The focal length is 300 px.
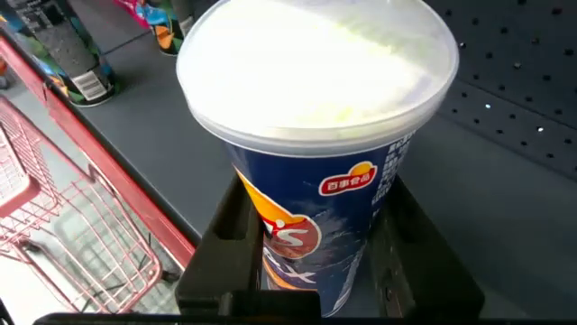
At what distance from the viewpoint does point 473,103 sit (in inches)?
12.68

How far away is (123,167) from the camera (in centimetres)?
33.9

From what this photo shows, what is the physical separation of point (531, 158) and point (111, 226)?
139.4 cm

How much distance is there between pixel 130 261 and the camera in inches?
45.94

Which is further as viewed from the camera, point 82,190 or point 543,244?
point 82,190

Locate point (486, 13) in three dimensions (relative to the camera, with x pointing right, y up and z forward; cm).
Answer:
(17.5, 13.6, 26.5)

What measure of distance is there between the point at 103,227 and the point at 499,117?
1408 millimetres

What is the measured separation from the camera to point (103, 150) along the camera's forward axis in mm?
346

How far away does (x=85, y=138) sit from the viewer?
0.367 metres

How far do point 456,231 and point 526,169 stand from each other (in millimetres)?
118

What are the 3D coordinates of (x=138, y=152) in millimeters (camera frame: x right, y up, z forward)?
(-174, 14, 341)

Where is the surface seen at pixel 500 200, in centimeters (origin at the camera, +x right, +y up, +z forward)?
(20.8, -3.6, 29.5)

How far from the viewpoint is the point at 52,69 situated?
336mm

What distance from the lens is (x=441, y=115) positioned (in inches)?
14.04

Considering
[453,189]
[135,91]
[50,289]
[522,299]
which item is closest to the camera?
[522,299]

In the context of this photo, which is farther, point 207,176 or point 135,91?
point 135,91

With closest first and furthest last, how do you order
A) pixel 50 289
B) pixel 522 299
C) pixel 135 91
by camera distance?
1. pixel 522 299
2. pixel 135 91
3. pixel 50 289

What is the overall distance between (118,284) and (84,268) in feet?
0.518

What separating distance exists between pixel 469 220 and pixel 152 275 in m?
1.094

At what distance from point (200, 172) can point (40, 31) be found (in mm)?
216

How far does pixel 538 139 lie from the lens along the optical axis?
301 millimetres

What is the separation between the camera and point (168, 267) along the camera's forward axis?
1.156 meters

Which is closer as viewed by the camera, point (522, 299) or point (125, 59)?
point (522, 299)
